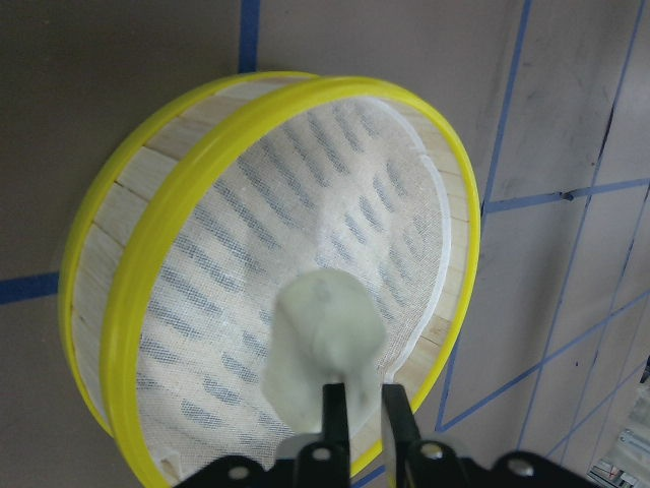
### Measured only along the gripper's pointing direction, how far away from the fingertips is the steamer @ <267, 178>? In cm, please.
6.0 cm

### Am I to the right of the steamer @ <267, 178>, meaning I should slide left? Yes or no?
yes

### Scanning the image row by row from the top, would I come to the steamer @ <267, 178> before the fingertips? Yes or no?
yes

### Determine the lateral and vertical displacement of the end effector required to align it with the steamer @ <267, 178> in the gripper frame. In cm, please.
left by 4.0 cm and up by 8.2 cm

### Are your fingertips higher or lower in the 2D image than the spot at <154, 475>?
higher

